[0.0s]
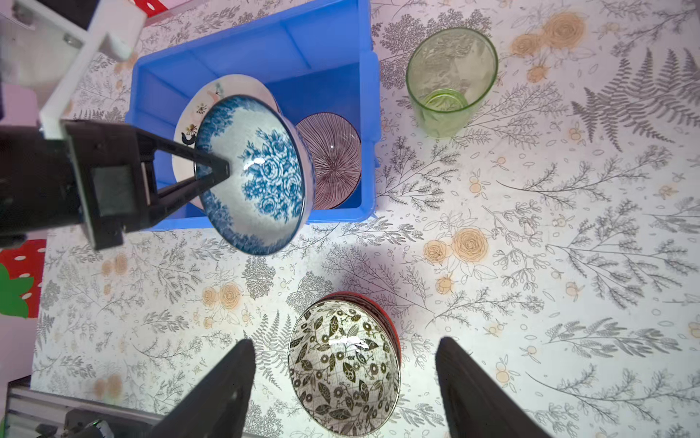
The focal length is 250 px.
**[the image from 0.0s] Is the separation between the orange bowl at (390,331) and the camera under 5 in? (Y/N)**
N.

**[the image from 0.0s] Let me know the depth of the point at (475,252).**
11.7 in.

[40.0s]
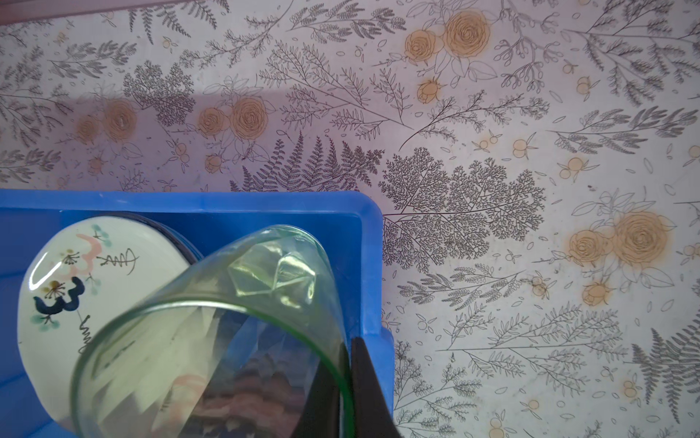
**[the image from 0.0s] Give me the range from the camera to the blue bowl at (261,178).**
9.6 in.

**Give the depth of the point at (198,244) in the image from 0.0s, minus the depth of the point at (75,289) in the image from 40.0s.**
7.3 in.

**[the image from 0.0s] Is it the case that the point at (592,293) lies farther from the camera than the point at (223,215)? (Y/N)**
Y.

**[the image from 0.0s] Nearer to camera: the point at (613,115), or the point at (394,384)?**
The point at (394,384).

